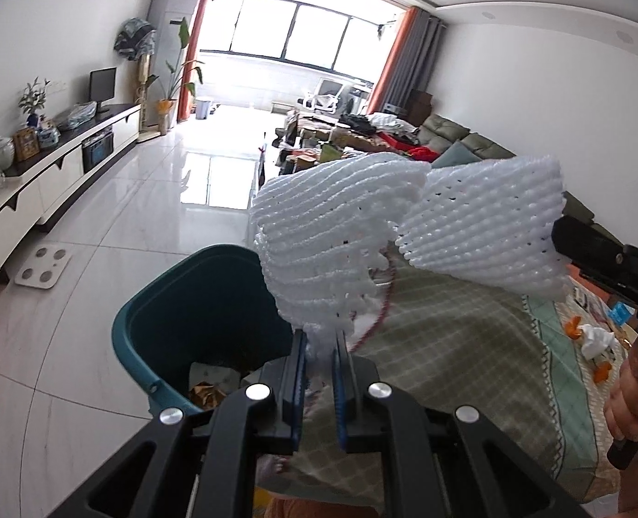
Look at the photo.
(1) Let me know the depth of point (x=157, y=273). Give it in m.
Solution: Maybe 1.11 meters.
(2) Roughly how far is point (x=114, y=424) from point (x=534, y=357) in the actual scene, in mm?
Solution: Close to 973 millimeters.
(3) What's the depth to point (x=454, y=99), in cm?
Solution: I'd say 268 centimeters.
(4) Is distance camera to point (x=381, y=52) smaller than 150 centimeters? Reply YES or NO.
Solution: NO
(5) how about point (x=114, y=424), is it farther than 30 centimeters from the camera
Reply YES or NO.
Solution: YES
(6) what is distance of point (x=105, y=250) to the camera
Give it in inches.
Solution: The depth is 43 inches.
